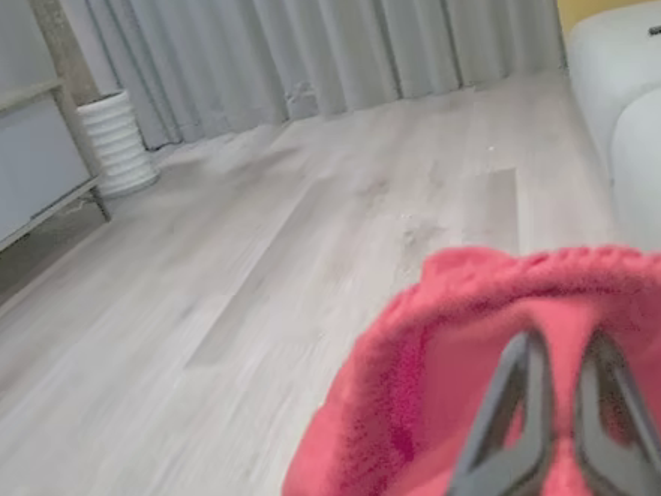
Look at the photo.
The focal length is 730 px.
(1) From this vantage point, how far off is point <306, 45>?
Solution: Point <306, 45> has a depth from the camera of 3.72 metres.
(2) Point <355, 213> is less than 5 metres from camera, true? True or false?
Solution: true
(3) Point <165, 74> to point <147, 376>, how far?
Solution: The distance of point <165, 74> from point <147, 376> is about 2.51 metres.
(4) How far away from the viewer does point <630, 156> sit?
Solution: Seen from the camera, point <630, 156> lies at a depth of 1.25 metres.
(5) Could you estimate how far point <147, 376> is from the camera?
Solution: In camera coordinates, point <147, 376> has a depth of 1.74 metres.
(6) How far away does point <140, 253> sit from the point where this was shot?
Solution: Along the camera's viewing axis, point <140, 253> is 2.56 metres out.
